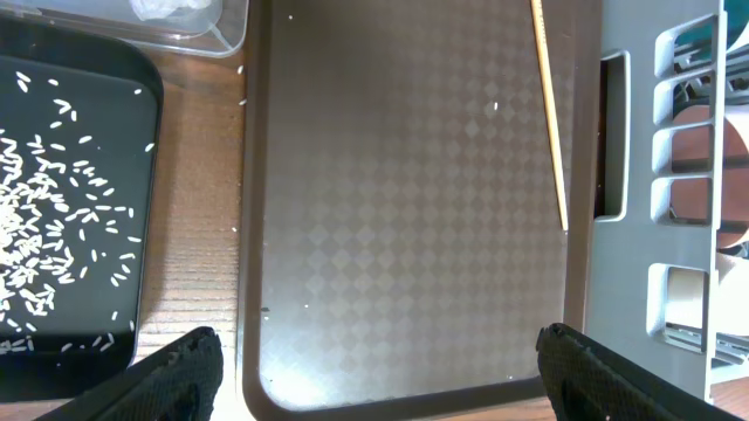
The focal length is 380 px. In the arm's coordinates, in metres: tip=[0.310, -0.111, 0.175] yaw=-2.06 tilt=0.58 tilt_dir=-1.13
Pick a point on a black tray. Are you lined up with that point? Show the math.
Black tray: pixel (100, 69)
Where the gripper would land: (280, 258)
Offset right in the picture ≈ -0.107 m
Offset up in the picture ≈ 0.115 m
Picture right, in the arm's axes = (cos(yaw), sin(yaw)) = (cos(-2.06), sin(-2.06)) = (-0.470, -0.883)
Picture up, in the arm's axes = (-sin(yaw), cos(yaw)) = (0.883, -0.470)
Move = offset right × picture right + offset up × picture up = -0.107 × (-0.470, -0.883) + 0.115 × (0.883, -0.470) = (0.152, 0.040) m
Goal = tip + move = (0.310, -0.111) + (0.152, 0.040) = (0.462, -0.071) m
Length of the move = √(0.152² + 0.040²) = 0.157 m
Lined up (within 0.02 m)? 0.157 ≥ 0.02, so no
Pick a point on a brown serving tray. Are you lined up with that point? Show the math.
Brown serving tray: pixel (410, 257)
Where the gripper would land: (280, 258)
Offset right in the picture ≈ 0.099 m
Offset up in the picture ≈ -0.003 m
Picture right, in the arm's axes = (cos(yaw), sin(yaw)) = (cos(-2.06), sin(-2.06)) = (-0.470, -0.883)
Picture up, in the arm's axes = (-sin(yaw), cos(yaw)) = (0.883, -0.470)
Move = offset right × picture right + offset up × picture up = 0.099 × (-0.470, -0.883) + (-0.003) × (0.883, -0.470) = (-0.049, -0.086) m
Goal = tip + move = (0.310, -0.111) + (-0.049, -0.086) = (0.261, -0.197) m
Length of the move = √((-0.049)² + (-0.086)²) = 0.099 m
Lined up (within 0.02 m)? 0.099 ≥ 0.02, so no
